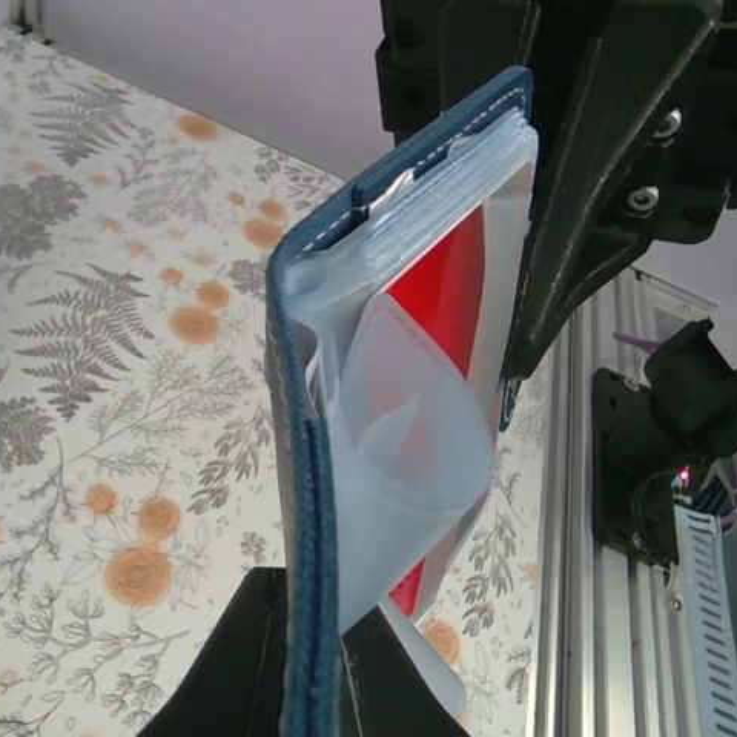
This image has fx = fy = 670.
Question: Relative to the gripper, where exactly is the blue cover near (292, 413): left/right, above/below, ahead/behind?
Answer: Left by 0 cm, then up by 3 cm, then forward by 0 cm

